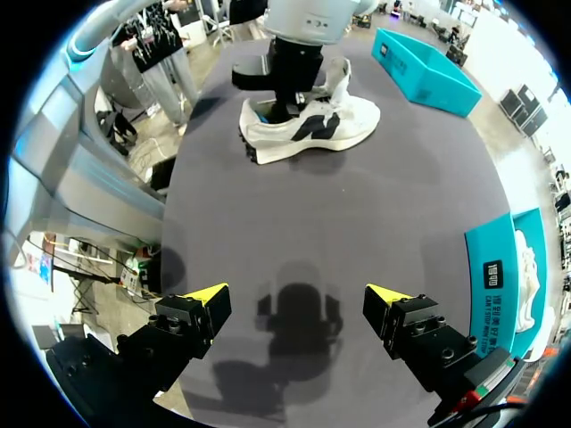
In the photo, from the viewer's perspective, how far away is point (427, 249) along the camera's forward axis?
29.2cm

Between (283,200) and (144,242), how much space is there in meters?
0.720

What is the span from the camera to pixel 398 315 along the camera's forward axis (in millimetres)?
71

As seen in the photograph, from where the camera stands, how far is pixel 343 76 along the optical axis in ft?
0.748

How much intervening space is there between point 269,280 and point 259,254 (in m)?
0.046

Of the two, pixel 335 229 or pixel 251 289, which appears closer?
pixel 251 289

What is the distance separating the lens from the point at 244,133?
28.6 cm

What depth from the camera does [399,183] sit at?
1.088 ft

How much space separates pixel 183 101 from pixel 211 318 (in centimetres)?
222.9

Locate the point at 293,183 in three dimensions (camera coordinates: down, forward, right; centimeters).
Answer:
(-6.5, 33.5, -0.9)

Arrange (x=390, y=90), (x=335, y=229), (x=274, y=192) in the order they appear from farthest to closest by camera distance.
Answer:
(x=390, y=90) > (x=274, y=192) > (x=335, y=229)

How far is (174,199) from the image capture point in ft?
1.095

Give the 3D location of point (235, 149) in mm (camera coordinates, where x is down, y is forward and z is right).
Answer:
(-148, 363, -133)

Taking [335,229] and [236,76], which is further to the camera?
[335,229]

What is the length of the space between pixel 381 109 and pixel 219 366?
67.6 centimetres

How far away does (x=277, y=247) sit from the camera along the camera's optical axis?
30.2 centimetres

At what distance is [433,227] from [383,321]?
0.316m

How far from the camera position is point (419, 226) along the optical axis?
30.5 centimetres

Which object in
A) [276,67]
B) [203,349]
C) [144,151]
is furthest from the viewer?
[144,151]

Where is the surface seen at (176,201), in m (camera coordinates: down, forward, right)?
(-0.038, 0.332, -0.254)

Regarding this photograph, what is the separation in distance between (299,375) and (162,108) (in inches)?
72.62

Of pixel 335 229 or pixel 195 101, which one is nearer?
pixel 335 229

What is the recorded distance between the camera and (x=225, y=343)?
0.253 m
